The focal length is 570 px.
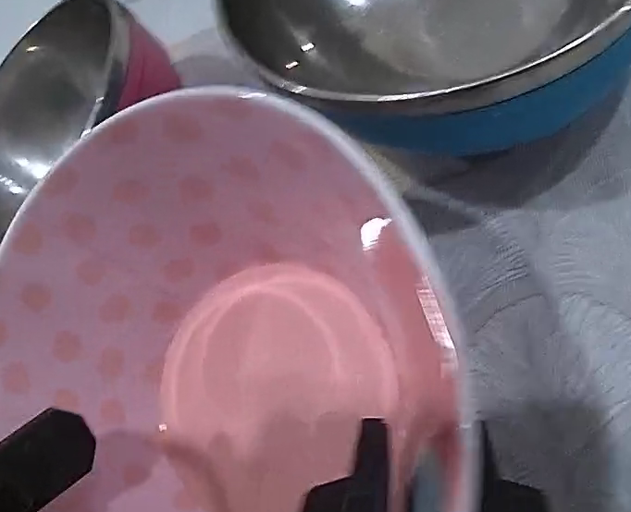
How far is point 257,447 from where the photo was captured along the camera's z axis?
16.1 cm

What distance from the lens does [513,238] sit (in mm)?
148

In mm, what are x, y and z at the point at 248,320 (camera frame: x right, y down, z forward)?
(-21, 19, 173)

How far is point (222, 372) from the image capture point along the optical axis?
17.3cm

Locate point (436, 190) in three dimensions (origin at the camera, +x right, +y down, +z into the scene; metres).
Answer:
(0.035, -0.019, 0.163)

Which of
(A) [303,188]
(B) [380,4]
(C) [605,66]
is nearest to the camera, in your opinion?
(C) [605,66]

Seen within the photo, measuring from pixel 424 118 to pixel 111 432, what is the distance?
13.0 centimetres

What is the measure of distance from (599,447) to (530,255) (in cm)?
5.4

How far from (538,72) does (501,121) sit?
1.7 centimetres

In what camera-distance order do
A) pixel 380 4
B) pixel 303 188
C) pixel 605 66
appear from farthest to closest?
pixel 380 4 > pixel 303 188 > pixel 605 66

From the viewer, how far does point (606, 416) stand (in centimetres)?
12.1

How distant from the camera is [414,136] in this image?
122mm

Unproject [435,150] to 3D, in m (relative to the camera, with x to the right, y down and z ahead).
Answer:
(0.028, -0.025, 0.130)

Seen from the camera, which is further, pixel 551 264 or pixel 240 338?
pixel 240 338

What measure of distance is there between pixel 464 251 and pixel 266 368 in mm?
67

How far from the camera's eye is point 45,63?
8.24 inches

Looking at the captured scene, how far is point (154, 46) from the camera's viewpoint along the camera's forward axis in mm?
180

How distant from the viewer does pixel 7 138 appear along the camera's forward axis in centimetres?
22.4

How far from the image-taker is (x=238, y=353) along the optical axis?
6.78 inches

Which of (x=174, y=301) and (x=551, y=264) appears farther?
(x=174, y=301)

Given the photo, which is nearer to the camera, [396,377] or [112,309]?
[396,377]

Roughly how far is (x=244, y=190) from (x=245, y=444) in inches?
2.91
